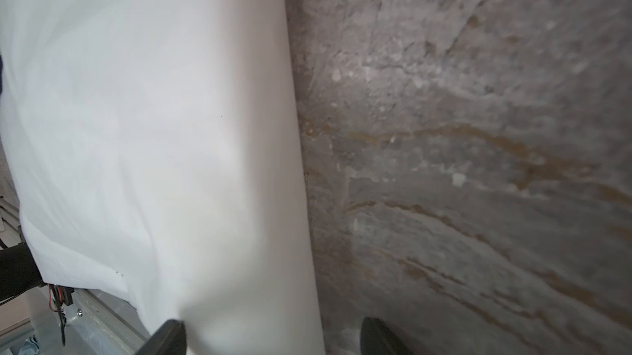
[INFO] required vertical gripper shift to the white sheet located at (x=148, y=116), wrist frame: up by 72 mm
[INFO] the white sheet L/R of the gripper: left
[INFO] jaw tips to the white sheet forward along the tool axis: 12 mm
